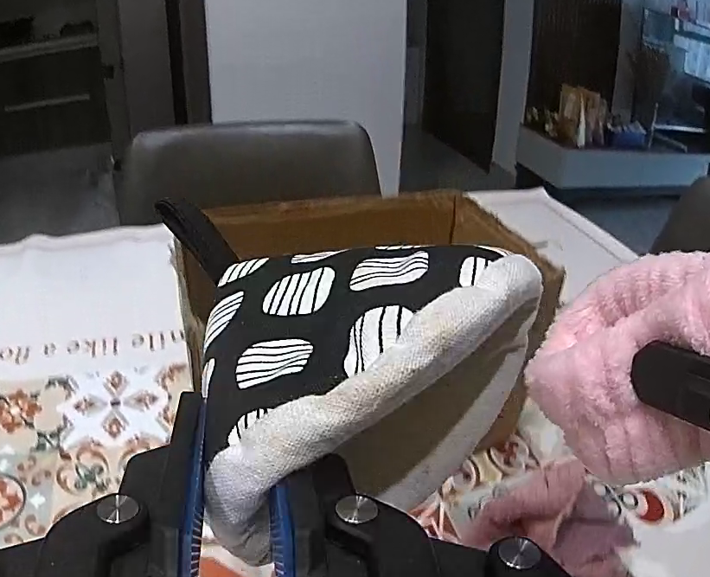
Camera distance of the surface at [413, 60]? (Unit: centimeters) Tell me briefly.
The depth at the surface at [413, 60] is 349.8 cm.

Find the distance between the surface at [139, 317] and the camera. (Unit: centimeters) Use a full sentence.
From where the picture was taken, the surface at [139, 317] is about 49.8 cm away.

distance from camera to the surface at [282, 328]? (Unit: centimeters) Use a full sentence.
The surface at [282, 328] has a depth from the camera of 10.6 cm.

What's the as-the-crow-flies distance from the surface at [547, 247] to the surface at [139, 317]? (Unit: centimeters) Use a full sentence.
The actual distance between the surface at [547, 247] and the surface at [139, 317] is close to 51.8 cm.

